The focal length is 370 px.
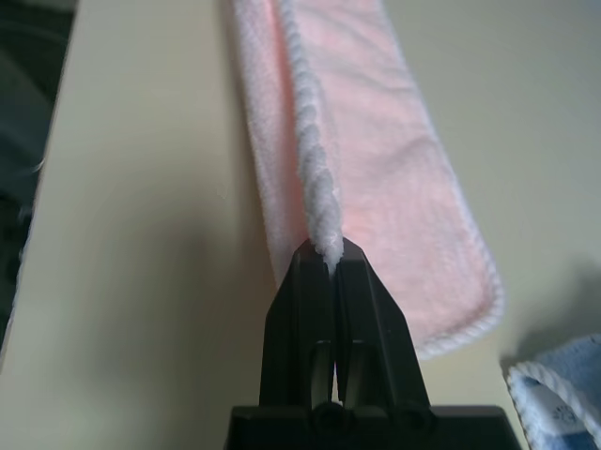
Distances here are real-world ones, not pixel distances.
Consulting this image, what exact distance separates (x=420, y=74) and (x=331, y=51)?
8.8cm

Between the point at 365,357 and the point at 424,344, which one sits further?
the point at 424,344

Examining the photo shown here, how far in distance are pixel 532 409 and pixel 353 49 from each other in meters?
0.274

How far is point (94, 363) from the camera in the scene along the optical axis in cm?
16.8

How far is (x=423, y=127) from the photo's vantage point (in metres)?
0.281

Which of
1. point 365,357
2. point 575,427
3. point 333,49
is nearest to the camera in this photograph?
point 365,357

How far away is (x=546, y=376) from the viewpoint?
200 mm

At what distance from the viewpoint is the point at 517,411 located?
0.711 feet

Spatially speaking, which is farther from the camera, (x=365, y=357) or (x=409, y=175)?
(x=409, y=175)

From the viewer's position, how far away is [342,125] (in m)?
0.256

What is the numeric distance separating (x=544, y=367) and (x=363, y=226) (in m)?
0.128

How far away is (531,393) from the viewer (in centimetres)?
21.5

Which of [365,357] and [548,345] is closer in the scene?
[365,357]

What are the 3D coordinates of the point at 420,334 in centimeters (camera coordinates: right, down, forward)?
(7.2, 6.4, 21.3)

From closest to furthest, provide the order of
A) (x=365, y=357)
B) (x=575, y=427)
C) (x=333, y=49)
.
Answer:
1. (x=365, y=357)
2. (x=575, y=427)
3. (x=333, y=49)

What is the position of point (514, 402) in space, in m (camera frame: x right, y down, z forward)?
(0.131, 0.107, 0.219)

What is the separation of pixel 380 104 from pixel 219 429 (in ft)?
0.771

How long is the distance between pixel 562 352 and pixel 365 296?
0.606 ft

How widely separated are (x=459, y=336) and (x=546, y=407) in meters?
0.062

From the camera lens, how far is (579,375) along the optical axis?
196mm

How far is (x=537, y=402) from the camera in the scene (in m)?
0.213

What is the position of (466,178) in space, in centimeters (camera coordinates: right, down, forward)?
(13.0, -3.5, 28.0)

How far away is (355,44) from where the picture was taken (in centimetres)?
29.1
